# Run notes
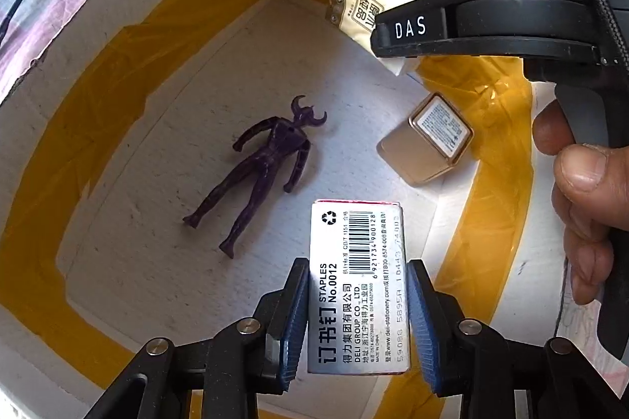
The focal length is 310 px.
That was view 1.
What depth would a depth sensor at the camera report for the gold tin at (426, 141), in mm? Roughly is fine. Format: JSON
{"estimate_mm": 202}
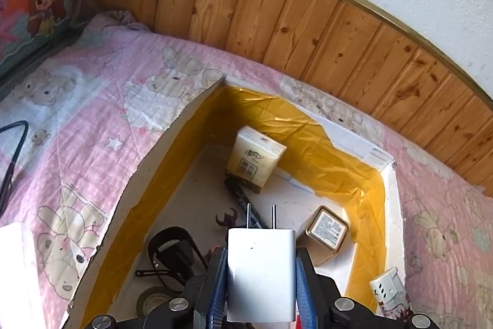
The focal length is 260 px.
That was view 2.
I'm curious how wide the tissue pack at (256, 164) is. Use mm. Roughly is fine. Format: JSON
{"estimate_mm": 54}
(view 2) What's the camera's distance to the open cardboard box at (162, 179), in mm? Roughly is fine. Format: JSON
{"estimate_mm": 230}
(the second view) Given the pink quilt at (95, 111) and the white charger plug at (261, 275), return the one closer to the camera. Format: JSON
{"estimate": "white charger plug"}
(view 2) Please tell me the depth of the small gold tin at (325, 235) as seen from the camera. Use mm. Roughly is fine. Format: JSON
{"estimate_mm": 274}
